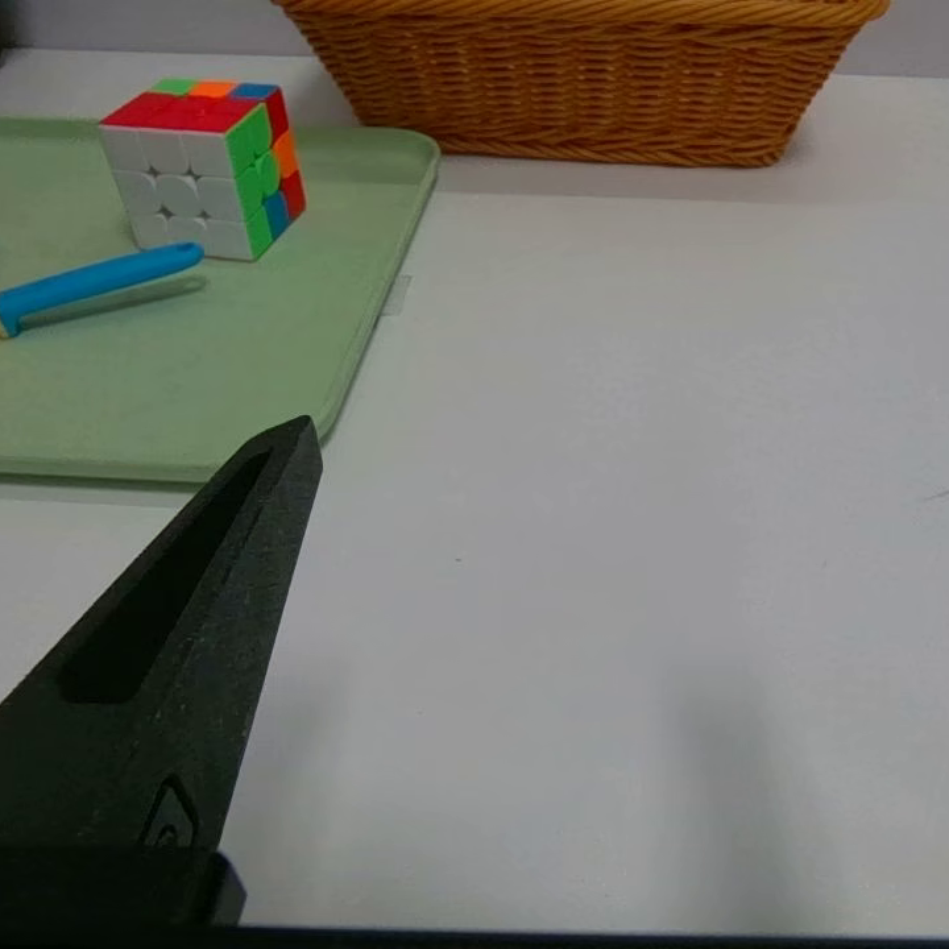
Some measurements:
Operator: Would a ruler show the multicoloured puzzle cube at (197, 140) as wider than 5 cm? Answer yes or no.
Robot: Yes.
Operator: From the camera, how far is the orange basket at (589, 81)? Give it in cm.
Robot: Around 41.3 cm.
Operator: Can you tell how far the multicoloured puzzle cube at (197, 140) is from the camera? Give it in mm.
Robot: About 331 mm.
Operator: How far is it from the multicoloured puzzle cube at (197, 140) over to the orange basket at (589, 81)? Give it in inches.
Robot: roughly 7.3 in
